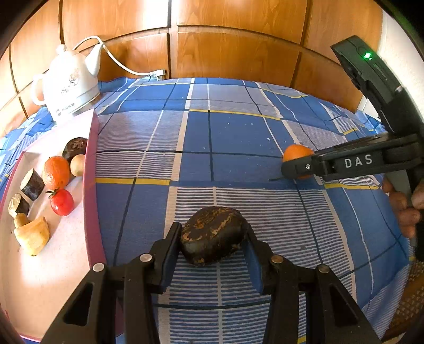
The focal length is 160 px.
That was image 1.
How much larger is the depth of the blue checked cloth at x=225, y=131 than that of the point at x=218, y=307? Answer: Along the depth axis, the blue checked cloth at x=225, y=131 lies beyond the point at x=218, y=307 by 131 millimetres.
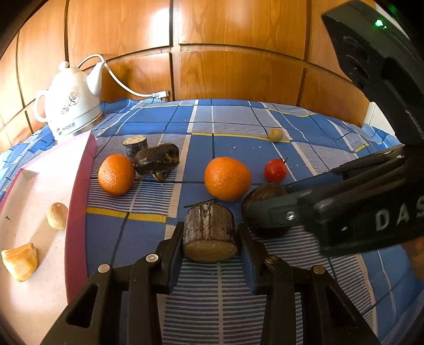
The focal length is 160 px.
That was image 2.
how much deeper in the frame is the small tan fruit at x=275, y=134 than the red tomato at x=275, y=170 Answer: The difference in camera distance, the small tan fruit at x=275, y=134 minus the red tomato at x=275, y=170, is 74 millimetres.
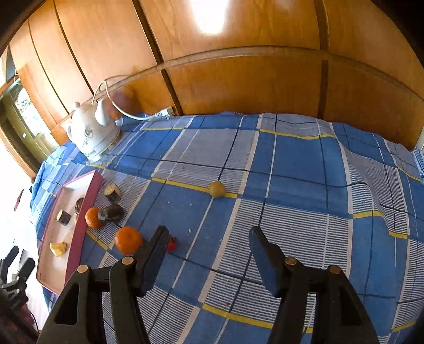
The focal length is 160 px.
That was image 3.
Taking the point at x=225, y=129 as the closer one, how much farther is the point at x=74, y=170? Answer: Seen from the camera, the point at x=74, y=170 lies further off than the point at x=225, y=129 by about 103 millimetres.
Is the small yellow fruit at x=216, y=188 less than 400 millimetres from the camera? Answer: yes
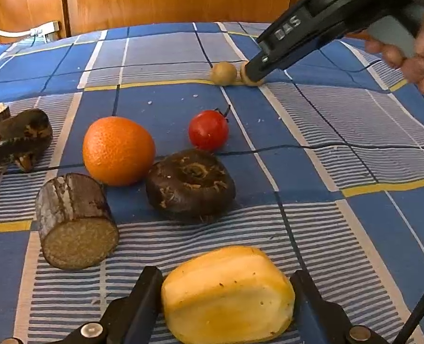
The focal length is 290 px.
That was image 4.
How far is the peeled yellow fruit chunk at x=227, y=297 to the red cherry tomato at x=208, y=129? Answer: The estimated distance from the red cherry tomato at x=208, y=129 to the peeled yellow fruit chunk at x=227, y=297 is 111 millimetres.
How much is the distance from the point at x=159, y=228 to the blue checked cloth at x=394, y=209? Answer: The estimated distance from the blue checked cloth at x=394, y=209 to the point at x=159, y=228 is 144 millimetres.
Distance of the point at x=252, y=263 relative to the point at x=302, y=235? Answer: In the real scene, the point at x=302, y=235 and the point at x=252, y=263 are separated by 57 millimetres, point to point.
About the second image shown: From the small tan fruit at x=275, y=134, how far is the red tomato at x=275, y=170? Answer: Measured in 3D, the distance from the small tan fruit at x=275, y=134 to the red tomato at x=275, y=170 is 104 millimetres.
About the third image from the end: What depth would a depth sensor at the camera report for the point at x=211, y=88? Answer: Seen from the camera, the point at x=211, y=88 lies at a depth of 404 millimetres.
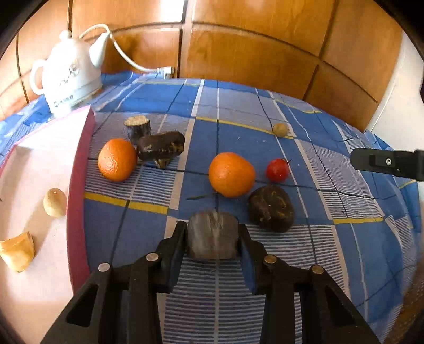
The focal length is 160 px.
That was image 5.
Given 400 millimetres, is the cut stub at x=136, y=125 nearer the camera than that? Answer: yes
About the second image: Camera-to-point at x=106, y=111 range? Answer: The z-distance from the camera to the point at x=106, y=111 is 370 millimetres.
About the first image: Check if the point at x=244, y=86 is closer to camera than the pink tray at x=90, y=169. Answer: no
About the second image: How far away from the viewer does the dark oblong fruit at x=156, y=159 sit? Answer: From the lens, the dark oblong fruit at x=156, y=159 is about 140 millimetres away.
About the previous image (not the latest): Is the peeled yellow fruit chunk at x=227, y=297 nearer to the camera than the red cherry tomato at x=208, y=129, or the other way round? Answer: The nearer to the camera, of the red cherry tomato at x=208, y=129 and the peeled yellow fruit chunk at x=227, y=297, is the peeled yellow fruit chunk.
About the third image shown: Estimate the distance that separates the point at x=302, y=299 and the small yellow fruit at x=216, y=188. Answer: The point at x=302, y=299 and the small yellow fruit at x=216, y=188 sit about 191 millimetres from each other.
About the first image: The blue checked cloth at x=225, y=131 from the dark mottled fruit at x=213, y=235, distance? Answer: The 3D distance between the blue checked cloth at x=225, y=131 and the dark mottled fruit at x=213, y=235 comes to 165 millimetres.
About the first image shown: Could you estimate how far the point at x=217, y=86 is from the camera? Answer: The point at x=217, y=86 lies at roughly 337 millimetres from the camera.
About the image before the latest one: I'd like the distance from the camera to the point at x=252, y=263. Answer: The depth of the point at x=252, y=263 is 97 millimetres.
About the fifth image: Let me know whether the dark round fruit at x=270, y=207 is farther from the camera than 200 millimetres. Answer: no
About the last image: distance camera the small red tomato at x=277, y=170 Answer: The z-distance from the camera to the small red tomato at x=277, y=170 is 161 millimetres.
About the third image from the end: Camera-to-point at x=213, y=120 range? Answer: In camera coordinates, the point at x=213, y=120 has a depth of 366 millimetres.
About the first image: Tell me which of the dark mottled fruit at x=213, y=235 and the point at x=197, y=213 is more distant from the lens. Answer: Seen from the camera, of the dark mottled fruit at x=213, y=235 and the point at x=197, y=213 the further one is the point at x=197, y=213.
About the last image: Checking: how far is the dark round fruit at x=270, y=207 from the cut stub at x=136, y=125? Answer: The real-world distance between the dark round fruit at x=270, y=207 and the cut stub at x=136, y=125 is approximately 160 millimetres.
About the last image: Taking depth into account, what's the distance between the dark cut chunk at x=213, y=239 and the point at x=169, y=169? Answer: A string stretched from the dark cut chunk at x=213, y=239 to the point at x=169, y=169 would measure 96 millimetres.
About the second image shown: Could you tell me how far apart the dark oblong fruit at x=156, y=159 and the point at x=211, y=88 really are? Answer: The dark oblong fruit at x=156, y=159 and the point at x=211, y=88 sit about 367 millimetres from each other.
